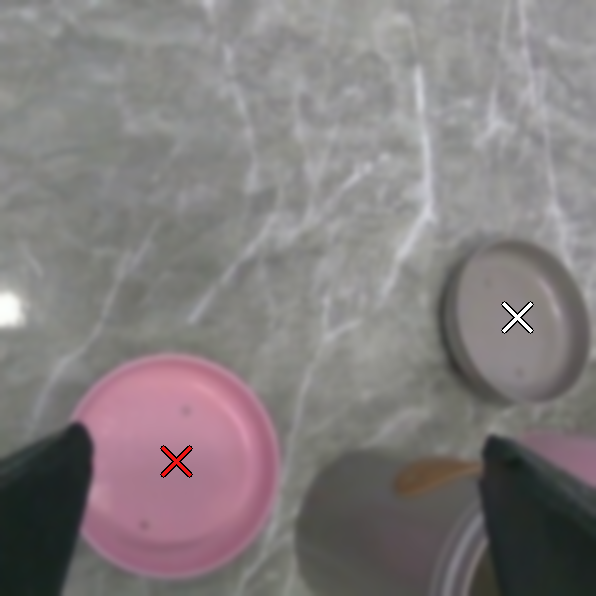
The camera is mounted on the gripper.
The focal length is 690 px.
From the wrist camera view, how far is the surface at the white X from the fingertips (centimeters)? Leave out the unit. 35.9
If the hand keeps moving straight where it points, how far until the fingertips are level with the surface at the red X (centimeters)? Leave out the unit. 11.3
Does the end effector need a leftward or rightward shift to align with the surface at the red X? left
